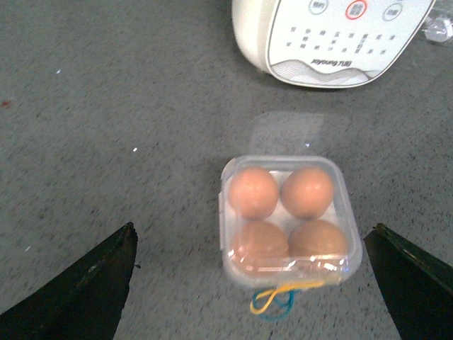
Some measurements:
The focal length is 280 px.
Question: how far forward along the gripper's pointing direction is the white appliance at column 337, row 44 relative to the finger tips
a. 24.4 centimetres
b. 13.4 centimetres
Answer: a

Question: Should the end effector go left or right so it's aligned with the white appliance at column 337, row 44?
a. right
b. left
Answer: a

